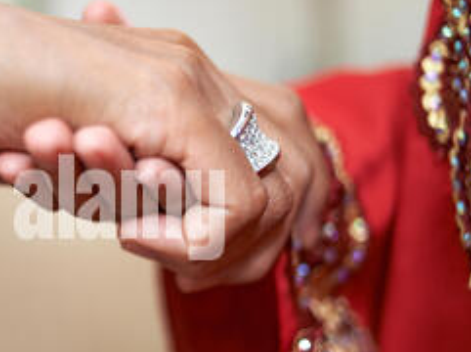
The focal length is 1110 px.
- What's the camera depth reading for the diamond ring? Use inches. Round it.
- Approximately 16 inches.
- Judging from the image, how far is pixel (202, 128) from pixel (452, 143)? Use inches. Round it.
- Approximately 4 inches.
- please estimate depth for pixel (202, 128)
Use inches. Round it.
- Approximately 15 inches.
